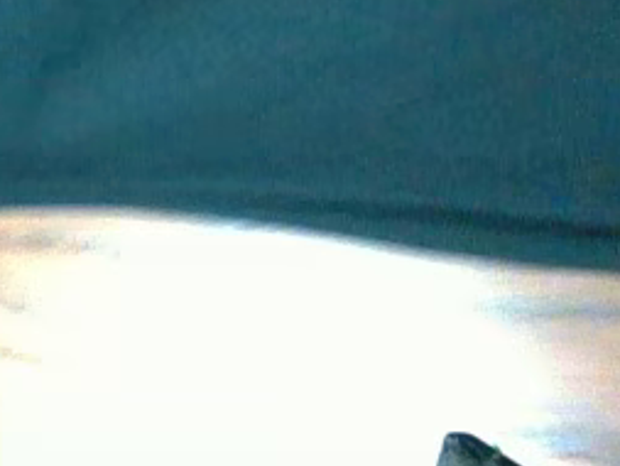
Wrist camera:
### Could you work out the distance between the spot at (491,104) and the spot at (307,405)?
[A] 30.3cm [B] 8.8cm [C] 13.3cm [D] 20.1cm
[B]

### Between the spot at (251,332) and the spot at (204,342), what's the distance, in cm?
1.4cm

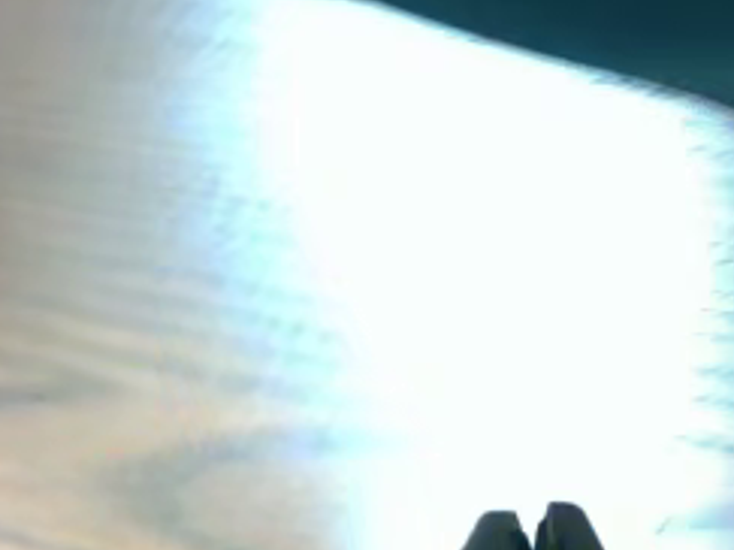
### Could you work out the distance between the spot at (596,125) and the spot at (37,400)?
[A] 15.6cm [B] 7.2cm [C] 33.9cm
[A]

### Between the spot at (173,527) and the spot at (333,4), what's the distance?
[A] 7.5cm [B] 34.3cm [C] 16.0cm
[C]

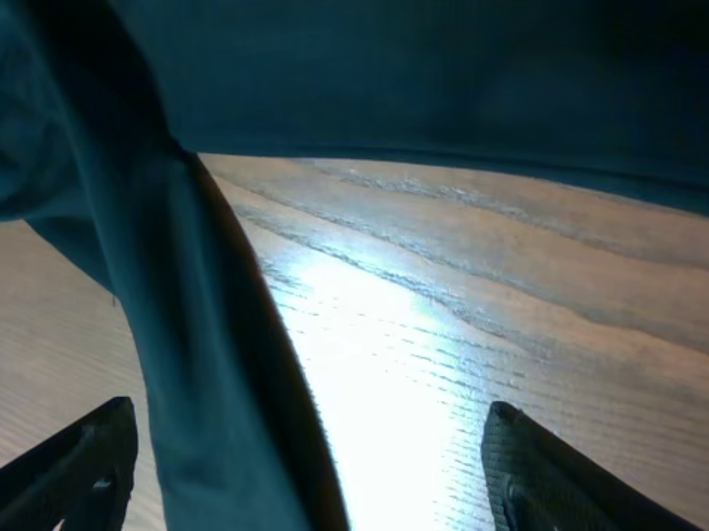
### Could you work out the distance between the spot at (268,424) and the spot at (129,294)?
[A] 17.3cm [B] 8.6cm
[B]

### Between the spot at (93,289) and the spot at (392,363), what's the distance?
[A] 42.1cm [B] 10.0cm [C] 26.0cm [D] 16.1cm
[D]

